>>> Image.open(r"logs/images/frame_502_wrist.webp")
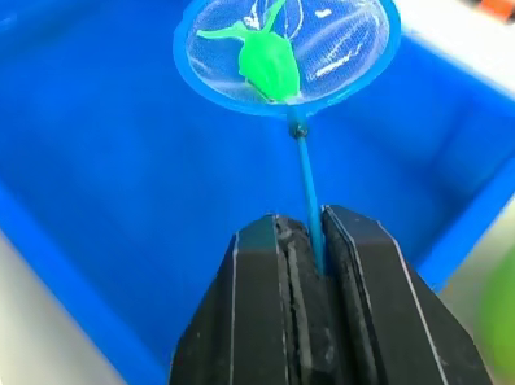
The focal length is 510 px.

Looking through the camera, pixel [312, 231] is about 93 millimeters away.
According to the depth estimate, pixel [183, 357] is 62 millimeters from the camera.
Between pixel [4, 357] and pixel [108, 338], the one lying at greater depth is pixel [4, 357].
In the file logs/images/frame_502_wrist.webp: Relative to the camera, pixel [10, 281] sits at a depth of 243 millimeters.
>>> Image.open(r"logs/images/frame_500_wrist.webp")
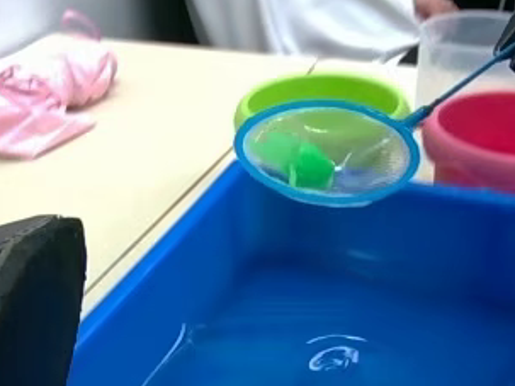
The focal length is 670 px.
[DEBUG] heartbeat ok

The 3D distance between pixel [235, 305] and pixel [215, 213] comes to 60 millimeters.
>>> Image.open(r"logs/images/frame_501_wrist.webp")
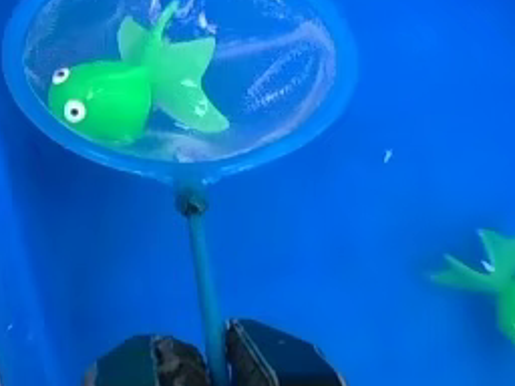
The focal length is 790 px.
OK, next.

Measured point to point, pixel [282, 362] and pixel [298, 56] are 115 millimeters apart.
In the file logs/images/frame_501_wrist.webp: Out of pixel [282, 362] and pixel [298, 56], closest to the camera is pixel [282, 362].
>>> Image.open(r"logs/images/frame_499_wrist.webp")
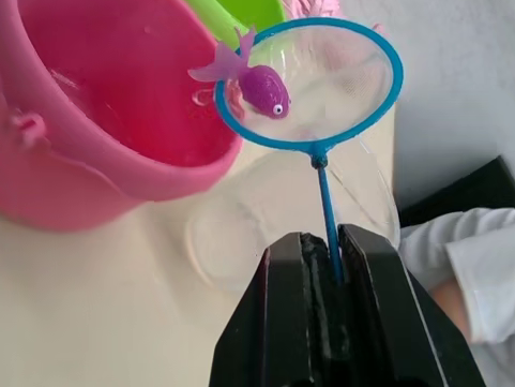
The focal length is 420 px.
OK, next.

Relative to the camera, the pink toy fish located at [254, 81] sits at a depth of 176 millimeters.
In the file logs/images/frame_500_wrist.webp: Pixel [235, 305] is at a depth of 375 millimeters.
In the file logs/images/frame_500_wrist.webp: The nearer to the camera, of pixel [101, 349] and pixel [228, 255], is pixel [101, 349].
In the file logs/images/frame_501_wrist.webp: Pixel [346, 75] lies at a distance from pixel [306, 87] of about 9 millimeters.
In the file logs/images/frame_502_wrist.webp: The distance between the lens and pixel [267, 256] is 72 millimeters.
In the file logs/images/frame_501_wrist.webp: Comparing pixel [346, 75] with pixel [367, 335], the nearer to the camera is pixel [346, 75].
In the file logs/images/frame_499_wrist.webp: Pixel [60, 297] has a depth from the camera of 203 millimeters.
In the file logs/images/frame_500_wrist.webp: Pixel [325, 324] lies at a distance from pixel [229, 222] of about 76 millimeters.
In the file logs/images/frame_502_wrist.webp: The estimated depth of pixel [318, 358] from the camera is 63 millimeters.
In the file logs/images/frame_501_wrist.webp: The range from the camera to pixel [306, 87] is 176 millimeters.
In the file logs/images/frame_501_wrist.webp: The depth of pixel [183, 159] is 156 millimeters.
